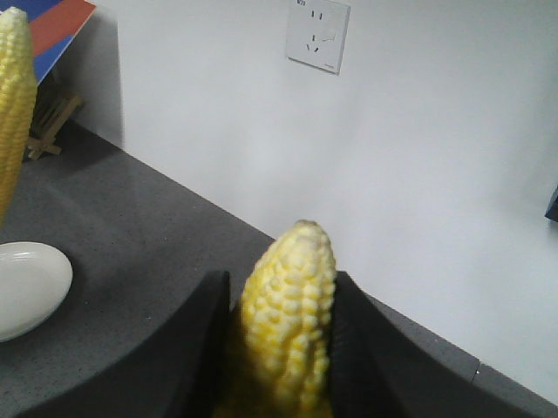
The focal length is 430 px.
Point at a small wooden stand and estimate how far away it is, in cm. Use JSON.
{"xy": [57, 104], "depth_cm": 100.5}
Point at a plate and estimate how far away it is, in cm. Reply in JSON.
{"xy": [36, 270], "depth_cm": 68.5}
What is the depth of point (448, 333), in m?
0.64
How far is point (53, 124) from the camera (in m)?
0.97
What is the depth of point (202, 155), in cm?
83.5
